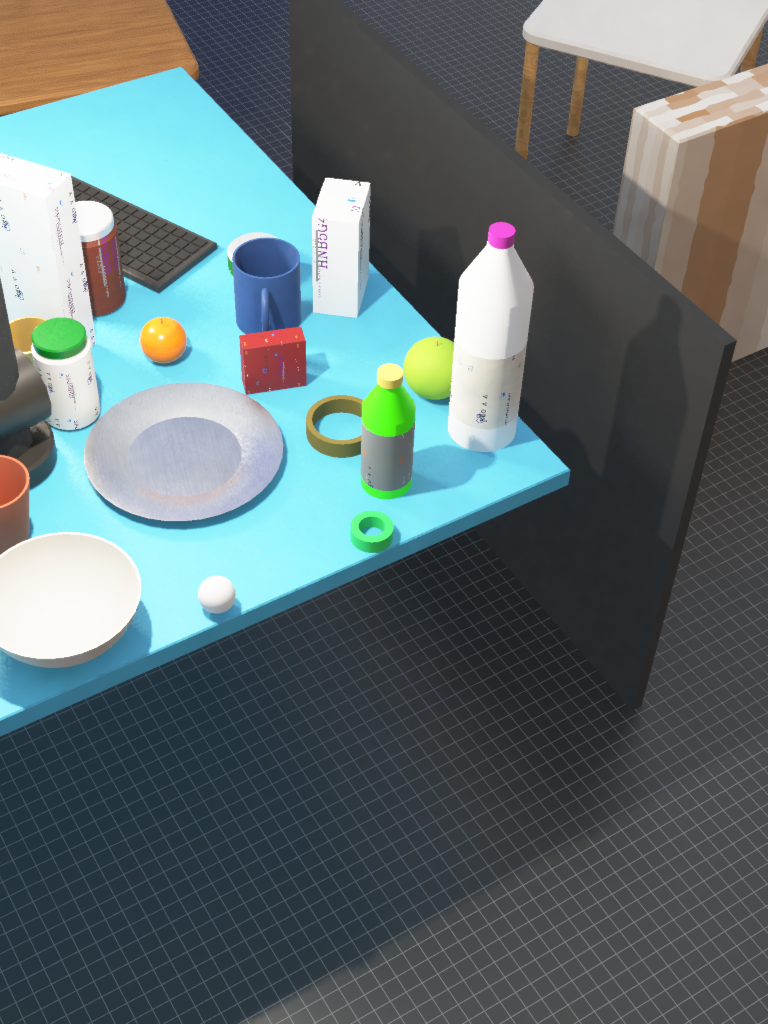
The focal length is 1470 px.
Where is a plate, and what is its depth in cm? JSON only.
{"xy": [183, 451], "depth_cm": 185.1}
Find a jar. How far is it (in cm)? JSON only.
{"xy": [66, 372], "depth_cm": 180.1}
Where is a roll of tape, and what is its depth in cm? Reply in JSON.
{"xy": [328, 409], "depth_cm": 190.3}
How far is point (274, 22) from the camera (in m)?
3.912
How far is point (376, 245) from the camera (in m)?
2.590
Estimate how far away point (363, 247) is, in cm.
200.9
